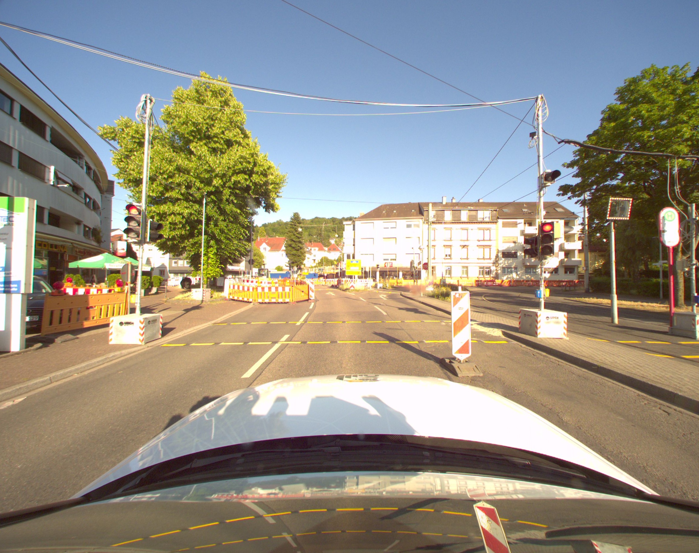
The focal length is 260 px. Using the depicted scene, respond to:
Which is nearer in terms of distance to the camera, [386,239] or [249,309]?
[249,309]

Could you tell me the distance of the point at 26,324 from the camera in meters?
5.30

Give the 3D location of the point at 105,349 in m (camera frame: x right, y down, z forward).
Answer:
(-5.28, 1.56, 5.55)

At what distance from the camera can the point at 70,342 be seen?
20.3ft

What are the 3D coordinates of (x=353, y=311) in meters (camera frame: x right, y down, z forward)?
(-0.05, 1.58, 11.52)

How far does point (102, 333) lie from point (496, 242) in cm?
5163

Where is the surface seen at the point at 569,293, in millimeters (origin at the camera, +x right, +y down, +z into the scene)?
(20992, 1786, 25455)

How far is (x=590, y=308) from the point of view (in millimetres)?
14200

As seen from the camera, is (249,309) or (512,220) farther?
(512,220)

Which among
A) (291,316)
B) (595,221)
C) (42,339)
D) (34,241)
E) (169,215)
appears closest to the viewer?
(34,241)

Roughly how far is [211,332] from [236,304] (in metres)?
7.83

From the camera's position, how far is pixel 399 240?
48385mm

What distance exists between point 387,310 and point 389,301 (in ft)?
12.8

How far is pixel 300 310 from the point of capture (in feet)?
39.8

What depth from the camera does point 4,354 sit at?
5132 millimetres

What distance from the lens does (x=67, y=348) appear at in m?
5.54

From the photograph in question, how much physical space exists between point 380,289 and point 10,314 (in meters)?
26.2

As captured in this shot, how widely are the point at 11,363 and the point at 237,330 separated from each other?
13.3 feet

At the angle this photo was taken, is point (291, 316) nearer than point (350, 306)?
Yes

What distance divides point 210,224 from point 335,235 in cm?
2824

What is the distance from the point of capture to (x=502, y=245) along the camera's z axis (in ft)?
153

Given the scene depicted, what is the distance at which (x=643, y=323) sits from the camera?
9466mm

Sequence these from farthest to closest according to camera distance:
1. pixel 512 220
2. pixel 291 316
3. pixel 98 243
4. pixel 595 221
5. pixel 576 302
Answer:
pixel 512 220
pixel 98 243
pixel 576 302
pixel 595 221
pixel 291 316
